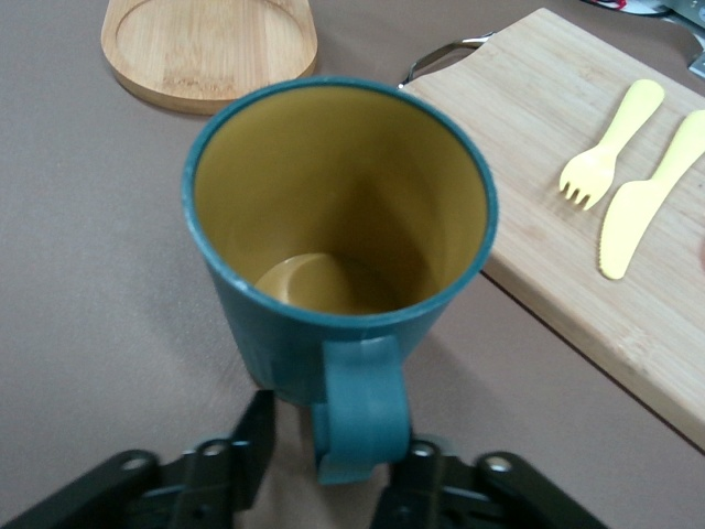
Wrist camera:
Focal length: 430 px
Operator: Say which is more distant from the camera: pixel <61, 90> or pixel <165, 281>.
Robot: pixel <61, 90>
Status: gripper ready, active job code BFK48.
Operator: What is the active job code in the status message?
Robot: The active job code is BFK48.
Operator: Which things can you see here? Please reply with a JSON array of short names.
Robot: ["mug", "round-cornered wooden coaster or tray", "wooden board", "toy-like fork", "toy-like knife", "black gripper jaws", "metal loop"]
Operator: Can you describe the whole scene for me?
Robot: An empty teal mug stands on a plain grey-brown surface, with its handle pointing towards a pair of black gripper jaws. To the right, a pale yellow fork and knife rest on a light wooden board. A smaller wooden piece with a shallow recess lies behind the mug on the left.
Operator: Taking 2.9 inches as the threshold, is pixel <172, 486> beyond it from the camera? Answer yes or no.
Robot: yes
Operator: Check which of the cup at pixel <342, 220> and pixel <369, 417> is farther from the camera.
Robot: the cup at pixel <342, 220>
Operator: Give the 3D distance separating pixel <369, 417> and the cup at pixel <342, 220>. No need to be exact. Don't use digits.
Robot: four inches
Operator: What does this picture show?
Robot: A blue-green mug with a yellowish inside stands on a grey-brown surface in front of a black gripper, with wooden pieces and pale yellow cutlery nearby.
